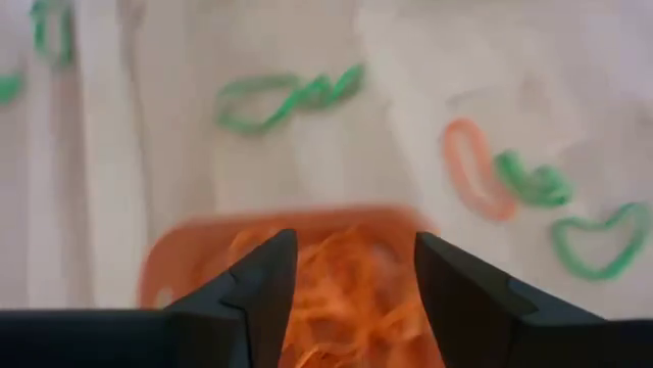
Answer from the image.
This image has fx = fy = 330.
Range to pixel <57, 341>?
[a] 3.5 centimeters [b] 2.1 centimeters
[a]
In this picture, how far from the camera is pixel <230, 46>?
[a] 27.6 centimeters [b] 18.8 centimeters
[a]
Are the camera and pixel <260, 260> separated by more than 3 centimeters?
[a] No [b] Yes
[b]
